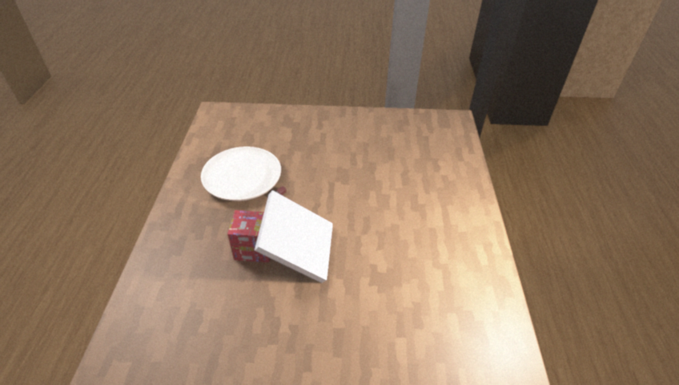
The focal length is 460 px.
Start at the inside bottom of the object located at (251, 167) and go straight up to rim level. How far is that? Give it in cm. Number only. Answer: 2.0
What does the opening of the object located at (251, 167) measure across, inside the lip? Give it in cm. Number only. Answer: 18.7
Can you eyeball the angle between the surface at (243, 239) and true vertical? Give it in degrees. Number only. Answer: 1
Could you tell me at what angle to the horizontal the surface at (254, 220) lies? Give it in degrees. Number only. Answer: 0
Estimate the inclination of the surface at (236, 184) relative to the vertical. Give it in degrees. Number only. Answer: 90
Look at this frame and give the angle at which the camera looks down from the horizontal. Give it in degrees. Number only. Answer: 44
